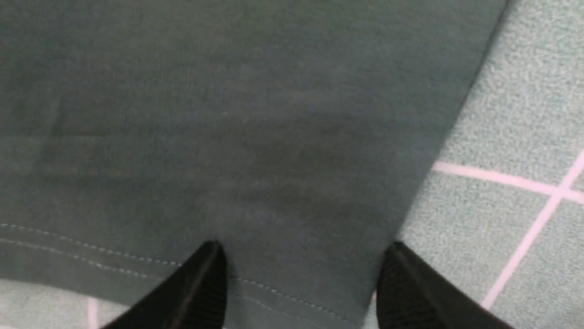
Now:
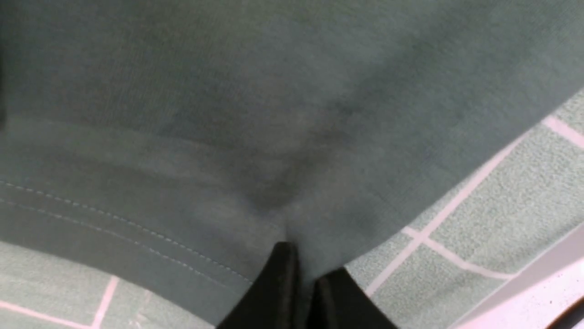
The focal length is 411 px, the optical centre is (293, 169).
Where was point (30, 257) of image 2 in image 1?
out of view
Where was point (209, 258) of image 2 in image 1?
out of view
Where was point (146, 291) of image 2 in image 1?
out of view
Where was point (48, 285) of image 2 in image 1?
out of view
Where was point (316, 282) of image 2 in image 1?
on the gripper
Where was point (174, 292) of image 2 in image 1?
out of view
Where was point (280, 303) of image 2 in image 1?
on the gripper
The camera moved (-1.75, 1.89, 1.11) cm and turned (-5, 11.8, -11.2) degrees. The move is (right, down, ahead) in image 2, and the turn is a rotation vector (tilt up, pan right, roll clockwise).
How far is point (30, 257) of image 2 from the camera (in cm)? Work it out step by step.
Match in image 1: out of view, so can't triangulate
Depth ~ 12.3 cm
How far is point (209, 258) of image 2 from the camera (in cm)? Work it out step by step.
Match in image 1: out of view, so can't triangulate
Depth ~ 12.0 cm
